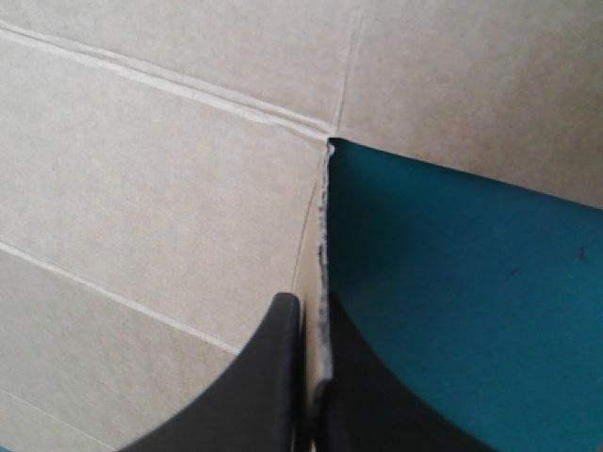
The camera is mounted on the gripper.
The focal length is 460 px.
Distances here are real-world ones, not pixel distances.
Q: How distant is pixel x=543, y=364 from pixel x=551, y=211?
A: It's about 58 mm.
Q: How much distance lies between pixel x=486, y=58 and pixel x=112, y=388, point to point?
A: It comes to 265 mm.
Q: Let me know the depth of pixel x=112, y=388.
A: I'd estimate 275 mm.
Q: Does pixel x=184, y=259 appear closer to the camera than pixel x=551, y=211 in this picture?
A: no
Q: Say the depth of pixel x=543, y=364.
A: The camera is 155 mm from pixel x=543, y=364.
Q: Say how far pixel x=255, y=316 is from pixel x=170, y=423.
A: Estimated: 133 mm.
Q: What's nearer the camera in this picture, pixel x=170, y=423 or pixel x=255, y=316?
A: Going with pixel x=170, y=423.
